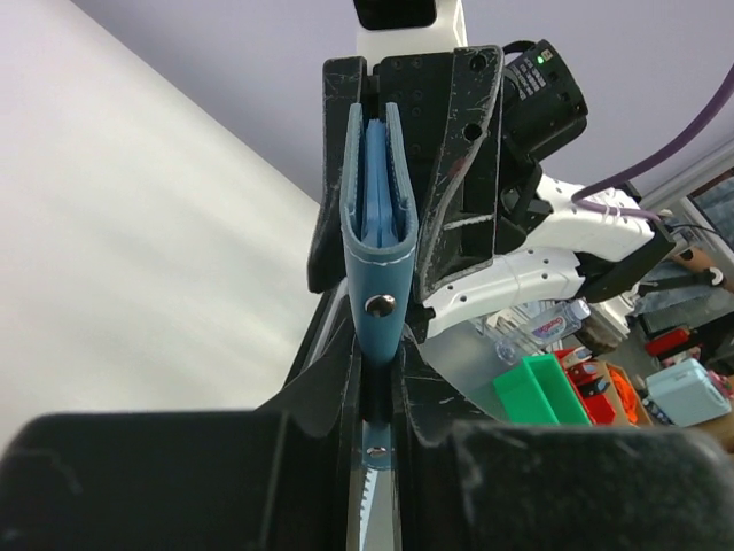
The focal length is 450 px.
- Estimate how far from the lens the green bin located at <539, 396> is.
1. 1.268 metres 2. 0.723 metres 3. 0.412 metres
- 2.
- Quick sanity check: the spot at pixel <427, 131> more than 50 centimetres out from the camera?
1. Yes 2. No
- 2.
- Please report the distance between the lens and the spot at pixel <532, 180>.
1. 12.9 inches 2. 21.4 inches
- 1.
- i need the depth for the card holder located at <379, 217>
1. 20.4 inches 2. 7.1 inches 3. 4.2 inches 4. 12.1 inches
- 3.
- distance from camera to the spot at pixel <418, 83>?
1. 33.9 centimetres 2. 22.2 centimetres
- 2.
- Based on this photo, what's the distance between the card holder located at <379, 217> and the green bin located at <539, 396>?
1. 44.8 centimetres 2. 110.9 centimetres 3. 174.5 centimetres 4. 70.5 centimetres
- 4.
